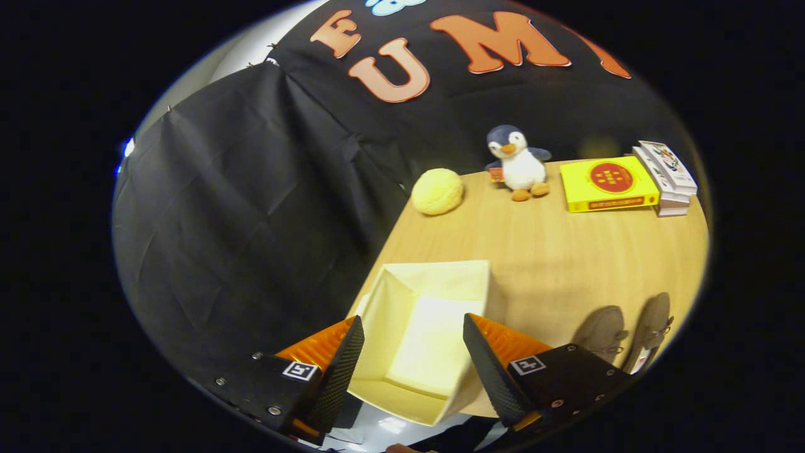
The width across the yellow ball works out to 165mm.
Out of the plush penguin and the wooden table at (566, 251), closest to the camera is the wooden table.
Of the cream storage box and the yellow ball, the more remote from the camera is the yellow ball.
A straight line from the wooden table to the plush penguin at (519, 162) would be 296mm long.
